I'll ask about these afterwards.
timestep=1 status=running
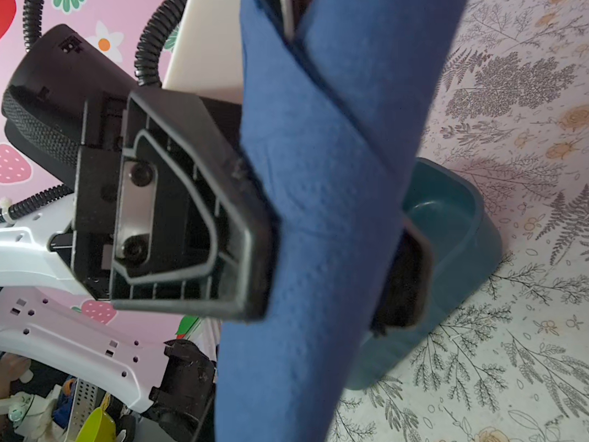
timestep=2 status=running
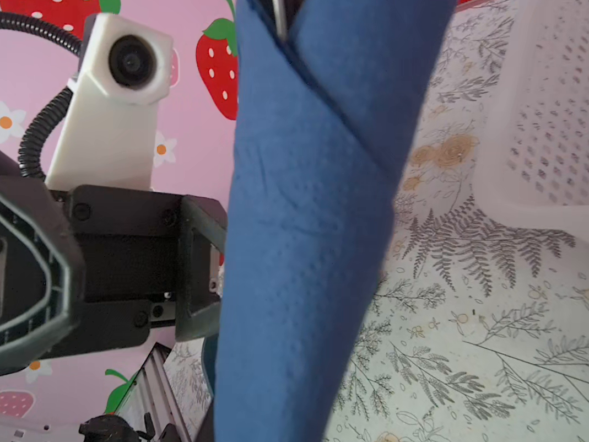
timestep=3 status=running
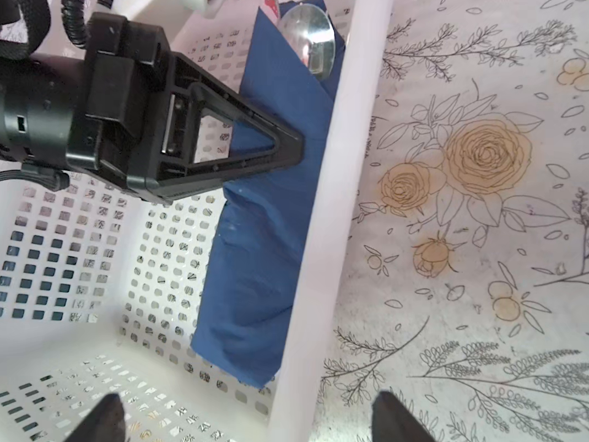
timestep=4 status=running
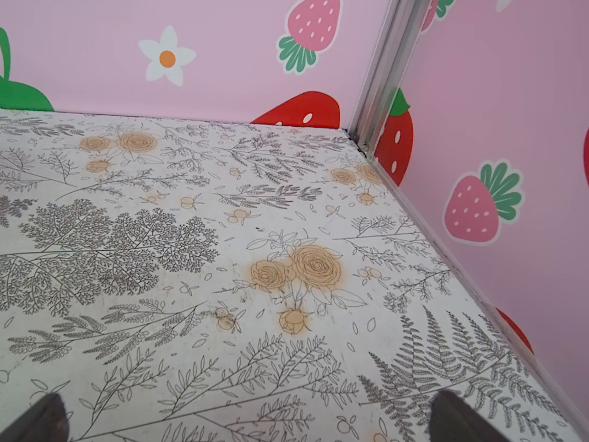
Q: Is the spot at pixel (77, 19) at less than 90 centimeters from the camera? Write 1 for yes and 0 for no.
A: 1
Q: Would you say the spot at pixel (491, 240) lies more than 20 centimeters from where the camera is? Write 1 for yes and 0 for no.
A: 1
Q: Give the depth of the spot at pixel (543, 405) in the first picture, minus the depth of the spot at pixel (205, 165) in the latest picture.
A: -6.4 centimeters
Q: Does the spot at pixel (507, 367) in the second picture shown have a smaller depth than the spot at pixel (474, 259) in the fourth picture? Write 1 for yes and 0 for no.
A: 1
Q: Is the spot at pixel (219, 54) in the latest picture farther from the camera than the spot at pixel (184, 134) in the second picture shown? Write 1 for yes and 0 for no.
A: 0
